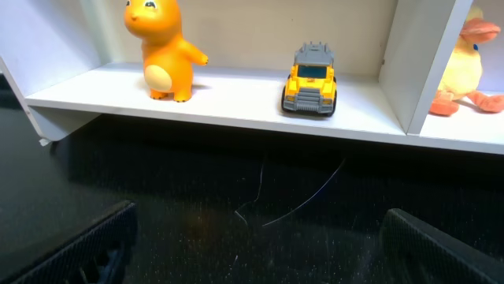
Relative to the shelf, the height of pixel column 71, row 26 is 79 mm.
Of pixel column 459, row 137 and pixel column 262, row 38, pixel column 459, row 137 is lower.
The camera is 146 mm above the shelf.
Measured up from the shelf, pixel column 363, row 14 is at 91 mm.
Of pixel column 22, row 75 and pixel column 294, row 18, pixel column 22, row 75 is lower.
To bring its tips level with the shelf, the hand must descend 63 mm.
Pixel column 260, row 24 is 75 mm above the shelf.
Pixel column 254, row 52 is 29 mm above the shelf.
